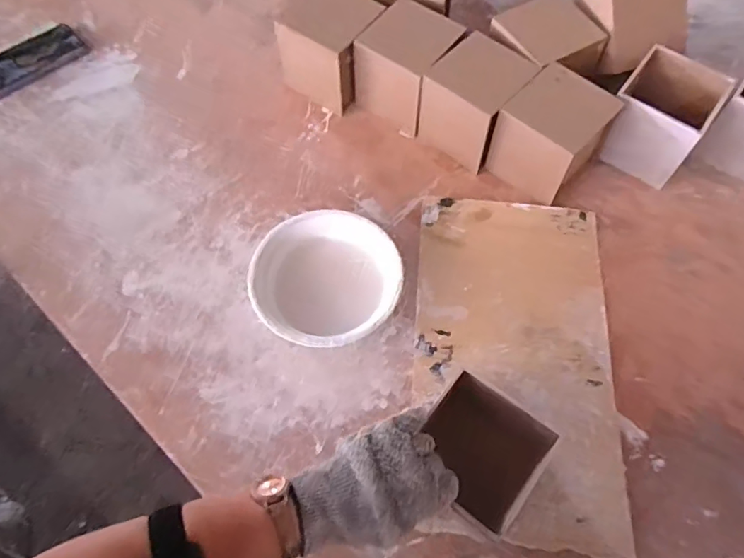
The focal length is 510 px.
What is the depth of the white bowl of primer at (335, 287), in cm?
60.4
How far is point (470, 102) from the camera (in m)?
0.64
